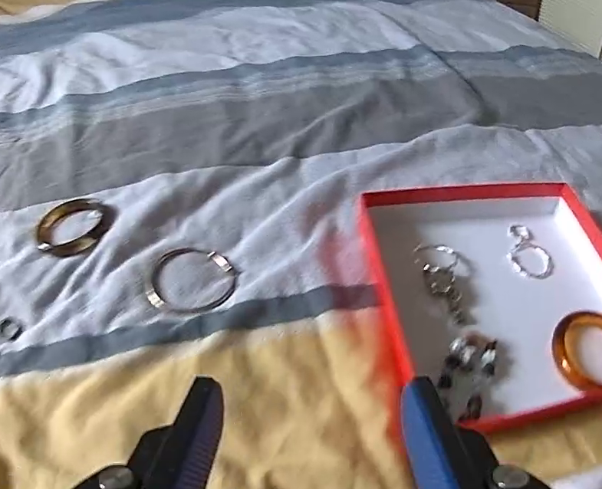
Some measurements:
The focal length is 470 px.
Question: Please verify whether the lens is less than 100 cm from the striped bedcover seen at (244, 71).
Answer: yes

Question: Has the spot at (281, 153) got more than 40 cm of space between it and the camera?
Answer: yes

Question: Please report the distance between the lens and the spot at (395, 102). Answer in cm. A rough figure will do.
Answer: about 56 cm

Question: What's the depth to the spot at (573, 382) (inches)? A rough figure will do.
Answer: about 12 in

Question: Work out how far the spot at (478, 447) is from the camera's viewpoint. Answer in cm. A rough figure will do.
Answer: about 9 cm

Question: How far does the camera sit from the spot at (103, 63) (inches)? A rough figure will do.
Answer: about 28 in

